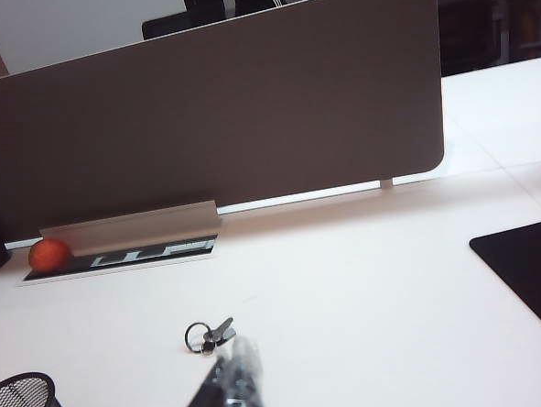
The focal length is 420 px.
Tell me how far into the scene the keys @ <208, 335> sits, measured from the camera. -> I'd say 52.3 cm.
From the camera, how far is the black mat @ <525, 262>? -> Approximately 52.2 cm.
In this picture, how far from the camera is the spot at pixel <1, 392>? -> The camera is 39.5 cm from the spot at pixel <1, 392>.
Is the spot at pixel <329, 19> more distant from the camera than 200 cm? Yes or no? -> No.
What is the depth value of the spot at pixel <394, 349>? -> 45.1 cm, roughly.
